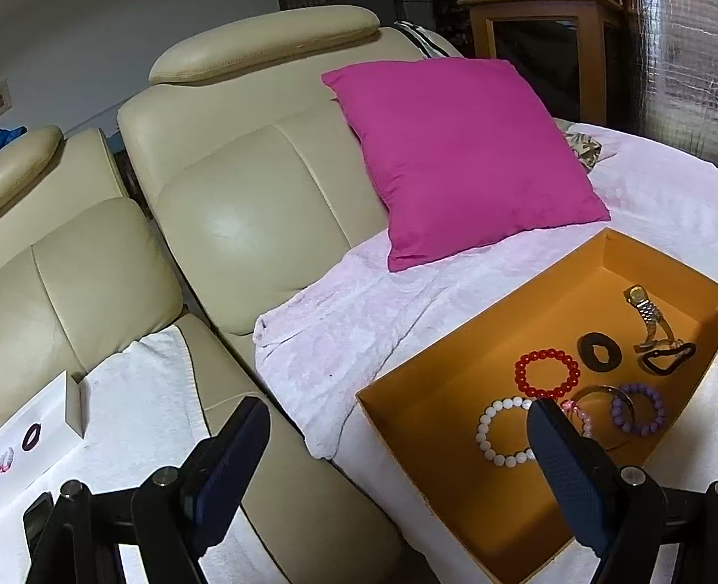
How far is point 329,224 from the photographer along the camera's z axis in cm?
54.0

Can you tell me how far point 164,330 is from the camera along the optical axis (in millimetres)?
577

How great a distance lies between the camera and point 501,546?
20.3cm

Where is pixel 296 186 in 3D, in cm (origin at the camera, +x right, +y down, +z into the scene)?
(-9.7, -15.9, 52.9)

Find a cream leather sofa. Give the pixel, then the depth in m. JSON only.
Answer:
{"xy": [230, 205], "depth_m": 0.508}

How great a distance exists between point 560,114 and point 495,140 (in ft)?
1.881

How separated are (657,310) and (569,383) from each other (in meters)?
0.153

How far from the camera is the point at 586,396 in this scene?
270 millimetres

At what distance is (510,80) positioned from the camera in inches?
21.08

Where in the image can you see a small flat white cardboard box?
(29, 430)

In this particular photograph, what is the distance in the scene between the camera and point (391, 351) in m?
0.396

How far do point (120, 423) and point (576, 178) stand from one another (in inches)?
29.98

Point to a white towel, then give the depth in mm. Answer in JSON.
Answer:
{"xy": [147, 400], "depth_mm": 405}

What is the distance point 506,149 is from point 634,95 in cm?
75.0

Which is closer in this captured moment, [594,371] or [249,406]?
[249,406]

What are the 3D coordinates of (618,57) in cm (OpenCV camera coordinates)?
(71.7, -69.2, 68.1)

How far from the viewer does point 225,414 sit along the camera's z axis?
38.7cm

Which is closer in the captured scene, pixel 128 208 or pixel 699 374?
pixel 699 374

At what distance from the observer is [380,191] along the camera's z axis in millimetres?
522

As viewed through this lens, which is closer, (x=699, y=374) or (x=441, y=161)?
(x=699, y=374)
